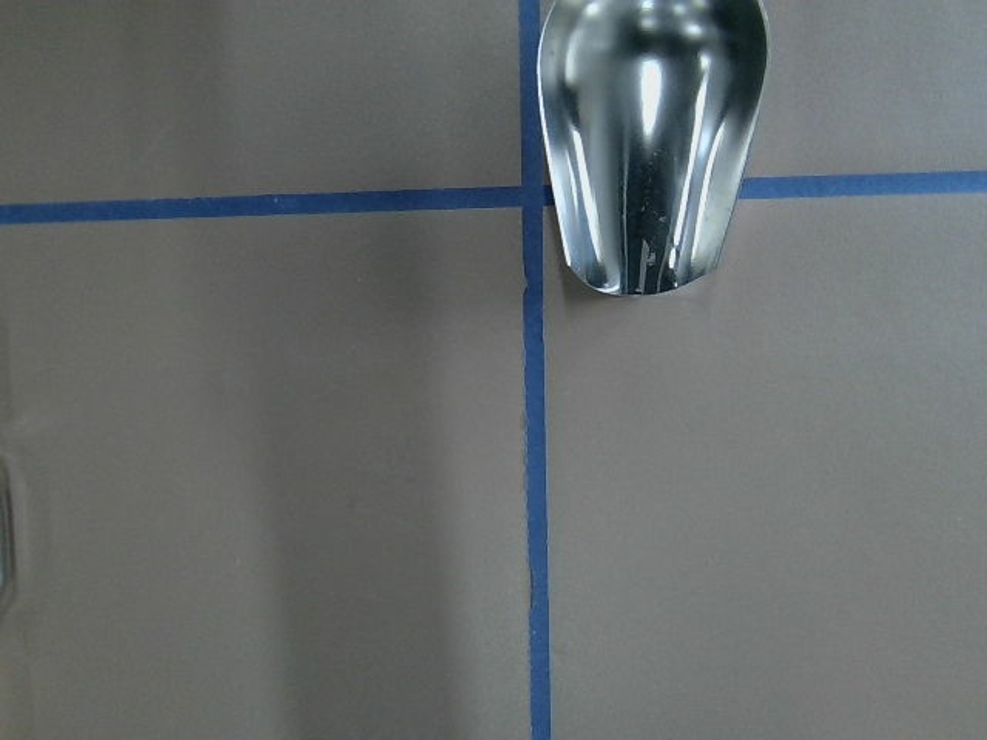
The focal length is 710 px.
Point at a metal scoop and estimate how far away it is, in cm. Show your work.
Pixel: (653, 84)
Edge pixels: (546, 147), (748, 147)
Size in pixels = 748 - 546 = 202 px
Real size: about 8.8 cm
Distance from the camera = focal length * real size / size in pixels = 710 * 8.8 / 202 = 30.9 cm
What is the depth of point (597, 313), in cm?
34.7
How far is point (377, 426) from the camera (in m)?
0.355
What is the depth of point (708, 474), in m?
0.348
